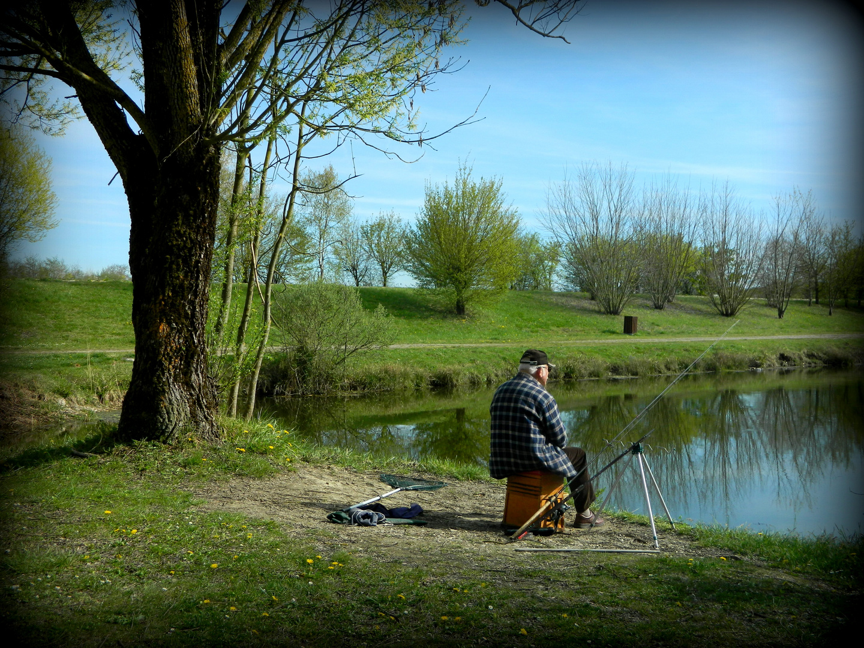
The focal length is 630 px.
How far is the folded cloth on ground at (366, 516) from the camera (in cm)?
546.5
